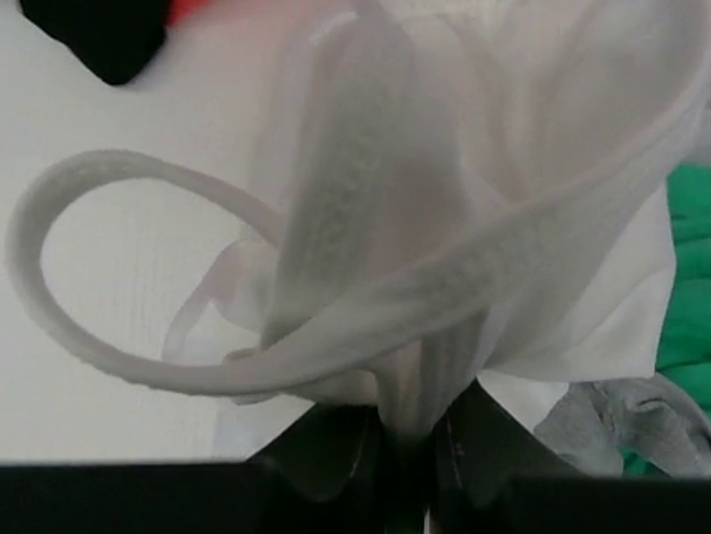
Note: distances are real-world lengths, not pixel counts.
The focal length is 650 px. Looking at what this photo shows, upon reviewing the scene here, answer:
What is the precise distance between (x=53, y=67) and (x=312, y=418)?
1.170 ft

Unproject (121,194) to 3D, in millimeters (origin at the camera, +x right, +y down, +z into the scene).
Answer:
(-131, -41, 379)

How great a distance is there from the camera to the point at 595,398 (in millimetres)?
258

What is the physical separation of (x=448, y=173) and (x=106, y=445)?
0.33 meters

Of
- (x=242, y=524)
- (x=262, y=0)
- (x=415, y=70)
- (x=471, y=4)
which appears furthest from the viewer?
(x=262, y=0)

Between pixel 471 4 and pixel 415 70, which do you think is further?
pixel 471 4

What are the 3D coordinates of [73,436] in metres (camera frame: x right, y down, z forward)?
(-0.160, 0.097, 0.382)

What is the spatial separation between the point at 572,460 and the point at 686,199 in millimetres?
138

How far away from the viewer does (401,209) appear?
0.12 meters

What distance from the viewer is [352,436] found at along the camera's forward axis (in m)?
0.09

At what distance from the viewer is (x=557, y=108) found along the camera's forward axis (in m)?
0.15

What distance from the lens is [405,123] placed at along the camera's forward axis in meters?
0.11

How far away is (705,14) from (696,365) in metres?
0.18

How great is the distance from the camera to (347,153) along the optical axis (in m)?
0.11

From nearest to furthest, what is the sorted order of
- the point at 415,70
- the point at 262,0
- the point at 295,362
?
the point at 295,362
the point at 415,70
the point at 262,0

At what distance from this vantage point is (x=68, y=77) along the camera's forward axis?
38.1 cm

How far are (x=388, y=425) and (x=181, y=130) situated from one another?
31.6cm

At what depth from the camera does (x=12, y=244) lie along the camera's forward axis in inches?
15.07

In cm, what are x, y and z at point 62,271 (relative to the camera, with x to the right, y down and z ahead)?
(-16.5, 0.2, 38.2)

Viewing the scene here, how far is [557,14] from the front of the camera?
0.464 ft

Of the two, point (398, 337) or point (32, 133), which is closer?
point (398, 337)

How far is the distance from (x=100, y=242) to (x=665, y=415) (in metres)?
0.31
